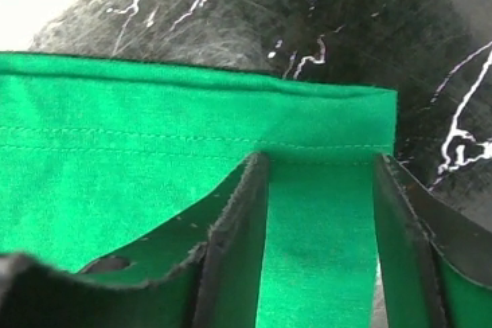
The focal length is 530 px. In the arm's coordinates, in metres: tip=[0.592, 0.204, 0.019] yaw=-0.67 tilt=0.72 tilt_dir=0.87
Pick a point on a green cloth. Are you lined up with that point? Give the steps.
Green cloth: pixel (55, 157)
Where the gripper would land, going straight down: (318, 164)
Offset right in the image ≈ -0.075 m
Offset up in the image ≈ 0.002 m
Image right, in the arm's axes = (cos(yaw), sin(yaw)) = (cos(-0.67), sin(-0.67)) = (0.784, -0.621)
Image up, in the arm's axes = (-sin(yaw), cos(yaw)) = (0.621, 0.784)
Move = offset right × image right + offset up × image up = -0.075 × (0.784, -0.621) + 0.002 × (0.621, 0.784) = (-0.058, 0.048) m
Target = tip + move = (0.592, 0.204) + (-0.058, 0.048) = (0.534, 0.252) m
Distance to move = √((-0.058)² + 0.048²) = 0.075 m
Lined up (within 0.02 m)? 0.075 ≥ 0.02, so no
